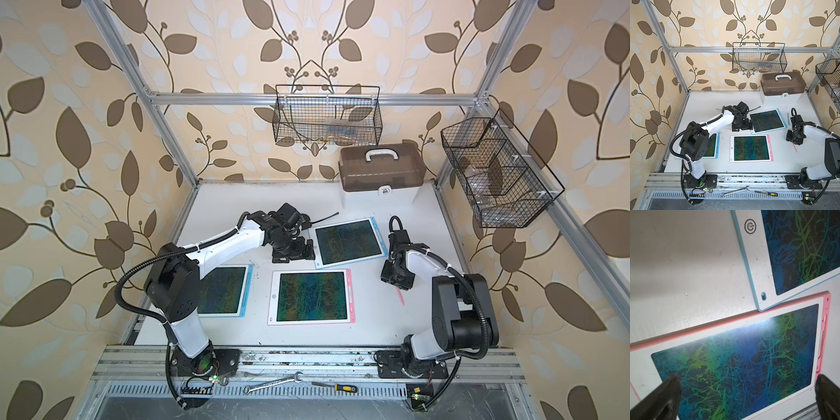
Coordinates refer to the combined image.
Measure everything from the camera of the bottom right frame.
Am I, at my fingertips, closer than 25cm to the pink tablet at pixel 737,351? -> yes
